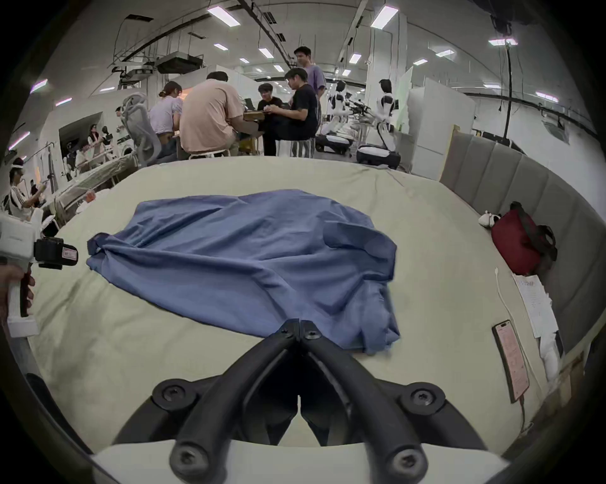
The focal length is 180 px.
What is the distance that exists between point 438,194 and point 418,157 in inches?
97.14

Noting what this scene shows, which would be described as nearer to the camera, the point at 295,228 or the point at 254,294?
the point at 254,294

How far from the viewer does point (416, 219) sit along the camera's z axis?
0.430m

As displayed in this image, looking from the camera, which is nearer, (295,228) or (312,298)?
(312,298)

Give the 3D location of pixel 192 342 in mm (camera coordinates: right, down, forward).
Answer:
(-129, 117, 163)

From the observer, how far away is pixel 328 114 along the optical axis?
2.967 meters

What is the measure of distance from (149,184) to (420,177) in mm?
1360

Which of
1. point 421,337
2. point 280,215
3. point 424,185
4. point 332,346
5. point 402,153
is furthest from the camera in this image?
point 402,153

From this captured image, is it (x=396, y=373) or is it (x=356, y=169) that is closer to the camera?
(x=396, y=373)

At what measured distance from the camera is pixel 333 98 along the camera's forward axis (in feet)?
8.784

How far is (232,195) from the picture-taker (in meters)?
0.465

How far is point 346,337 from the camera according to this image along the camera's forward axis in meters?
0.175

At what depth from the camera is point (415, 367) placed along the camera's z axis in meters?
0.153

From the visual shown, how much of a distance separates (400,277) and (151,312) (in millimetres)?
387

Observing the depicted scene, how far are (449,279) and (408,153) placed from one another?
3.257m

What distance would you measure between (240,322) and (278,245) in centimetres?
13.6

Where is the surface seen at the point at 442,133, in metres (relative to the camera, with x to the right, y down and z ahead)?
(2.259, -1.753, 1.954)

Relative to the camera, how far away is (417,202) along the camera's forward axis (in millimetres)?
530

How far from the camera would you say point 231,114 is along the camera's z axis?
3.672 feet

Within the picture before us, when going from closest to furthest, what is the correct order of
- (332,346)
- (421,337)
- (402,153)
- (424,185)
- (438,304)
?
1. (332,346)
2. (421,337)
3. (438,304)
4. (424,185)
5. (402,153)

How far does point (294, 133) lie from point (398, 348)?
76.16 inches

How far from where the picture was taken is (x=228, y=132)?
1152mm

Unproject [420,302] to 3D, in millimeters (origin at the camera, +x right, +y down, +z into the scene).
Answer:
(181, 93, 228)
